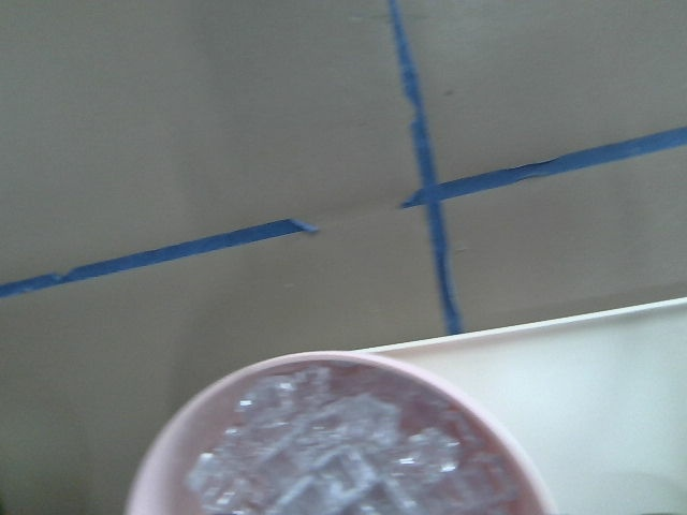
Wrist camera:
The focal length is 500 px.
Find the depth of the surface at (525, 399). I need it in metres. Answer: Around 0.295 metres.
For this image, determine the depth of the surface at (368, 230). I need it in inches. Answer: Around 12.3 inches.
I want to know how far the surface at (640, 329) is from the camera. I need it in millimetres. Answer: Around 281 millimetres.
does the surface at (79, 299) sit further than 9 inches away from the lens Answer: Yes.
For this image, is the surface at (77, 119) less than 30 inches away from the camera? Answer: Yes.
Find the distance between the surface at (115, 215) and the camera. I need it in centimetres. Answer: Around 34.9 centimetres.
